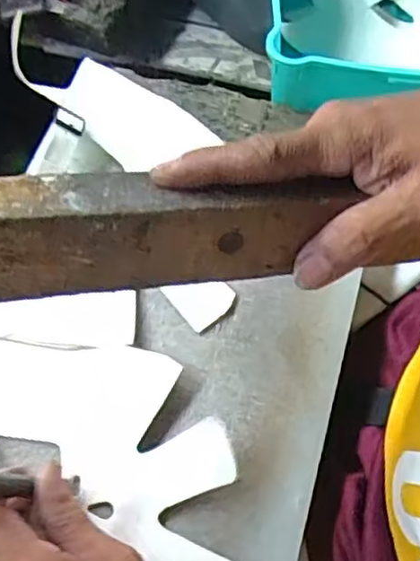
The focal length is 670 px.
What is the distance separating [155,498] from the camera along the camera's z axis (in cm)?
42.7

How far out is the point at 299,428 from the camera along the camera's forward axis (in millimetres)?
454

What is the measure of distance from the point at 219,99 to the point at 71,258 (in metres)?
0.370

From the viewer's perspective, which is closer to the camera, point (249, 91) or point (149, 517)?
point (149, 517)

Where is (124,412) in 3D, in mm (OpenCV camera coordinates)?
(-57, 87, 451)

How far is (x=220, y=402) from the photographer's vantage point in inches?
18.26

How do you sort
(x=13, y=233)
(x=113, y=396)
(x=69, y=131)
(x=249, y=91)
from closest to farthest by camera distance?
(x=13, y=233) → (x=113, y=396) → (x=69, y=131) → (x=249, y=91)

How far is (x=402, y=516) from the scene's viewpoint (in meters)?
0.387

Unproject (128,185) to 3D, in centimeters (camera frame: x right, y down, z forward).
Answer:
(-3.5, -4.1, 28.6)

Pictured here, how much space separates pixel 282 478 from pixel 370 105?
248 mm

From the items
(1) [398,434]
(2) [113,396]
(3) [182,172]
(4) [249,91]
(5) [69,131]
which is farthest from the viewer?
(4) [249,91]

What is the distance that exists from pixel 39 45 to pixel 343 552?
1.974ft

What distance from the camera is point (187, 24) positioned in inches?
29.00

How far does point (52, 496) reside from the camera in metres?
0.376

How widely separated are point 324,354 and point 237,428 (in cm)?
8.1

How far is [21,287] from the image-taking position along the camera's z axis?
0.897 feet

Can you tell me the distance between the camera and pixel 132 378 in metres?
0.459

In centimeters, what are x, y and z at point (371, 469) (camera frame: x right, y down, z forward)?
(11.1, 13.0, 46.2)

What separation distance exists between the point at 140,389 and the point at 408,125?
0.251 metres

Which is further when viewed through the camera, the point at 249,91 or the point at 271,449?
the point at 249,91

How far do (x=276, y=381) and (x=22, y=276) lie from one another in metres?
0.245

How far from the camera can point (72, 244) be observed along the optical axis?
271mm

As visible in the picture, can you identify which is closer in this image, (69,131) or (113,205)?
(113,205)
